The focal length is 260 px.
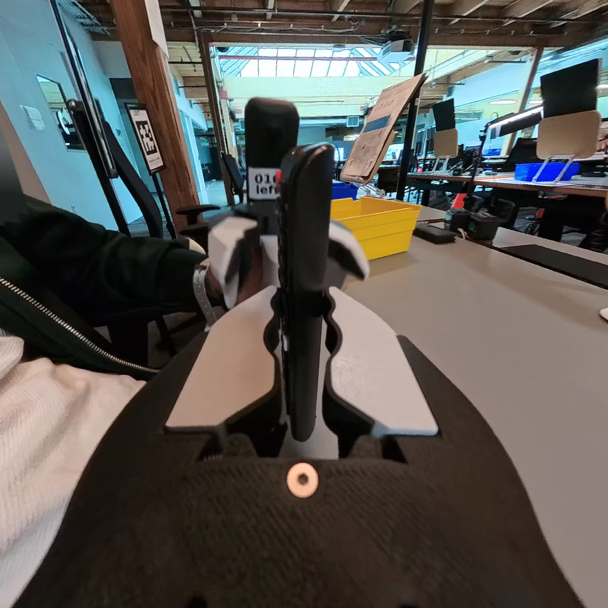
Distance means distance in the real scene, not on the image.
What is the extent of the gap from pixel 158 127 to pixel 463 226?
1716mm

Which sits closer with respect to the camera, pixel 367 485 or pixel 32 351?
pixel 367 485

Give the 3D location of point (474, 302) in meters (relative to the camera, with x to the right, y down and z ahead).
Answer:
(0.262, -0.003, 0.393)

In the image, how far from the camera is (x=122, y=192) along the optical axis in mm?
4371

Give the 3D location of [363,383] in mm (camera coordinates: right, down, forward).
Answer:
(18, 24, 76)

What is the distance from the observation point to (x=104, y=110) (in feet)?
14.08

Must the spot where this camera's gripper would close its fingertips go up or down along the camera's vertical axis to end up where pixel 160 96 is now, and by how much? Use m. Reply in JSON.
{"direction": "up", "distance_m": 1.154}

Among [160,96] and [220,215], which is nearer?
[220,215]

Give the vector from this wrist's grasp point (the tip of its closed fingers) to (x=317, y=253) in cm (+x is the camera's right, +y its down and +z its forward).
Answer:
(0.6, -1.4, -3.9)

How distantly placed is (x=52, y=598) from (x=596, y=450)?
311 millimetres

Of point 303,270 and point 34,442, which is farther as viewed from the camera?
point 34,442

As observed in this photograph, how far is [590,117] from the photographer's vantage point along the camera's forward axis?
1.34m

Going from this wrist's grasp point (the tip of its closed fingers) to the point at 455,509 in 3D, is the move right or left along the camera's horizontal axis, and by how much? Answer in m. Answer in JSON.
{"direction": "right", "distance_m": 0.028}

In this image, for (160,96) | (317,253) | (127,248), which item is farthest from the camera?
(160,96)

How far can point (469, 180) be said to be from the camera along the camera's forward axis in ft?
6.80

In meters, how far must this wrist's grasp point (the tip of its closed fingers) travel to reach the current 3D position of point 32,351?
0.26

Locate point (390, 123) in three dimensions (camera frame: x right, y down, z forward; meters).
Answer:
(0.380, -0.794, 1.119)

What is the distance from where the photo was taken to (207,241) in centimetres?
101.9

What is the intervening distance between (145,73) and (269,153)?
1.80 metres

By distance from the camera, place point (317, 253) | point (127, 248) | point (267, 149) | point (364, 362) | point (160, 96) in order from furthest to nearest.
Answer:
point (160, 96)
point (127, 248)
point (267, 149)
point (317, 253)
point (364, 362)

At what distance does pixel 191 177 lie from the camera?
1.71 meters

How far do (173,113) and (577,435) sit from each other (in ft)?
6.61

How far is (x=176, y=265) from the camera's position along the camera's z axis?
320mm

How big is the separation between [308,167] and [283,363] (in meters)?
0.10

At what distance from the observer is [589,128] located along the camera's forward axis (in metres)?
1.36

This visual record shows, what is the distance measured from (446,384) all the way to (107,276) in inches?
14.93

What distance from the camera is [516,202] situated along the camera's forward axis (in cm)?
181.4
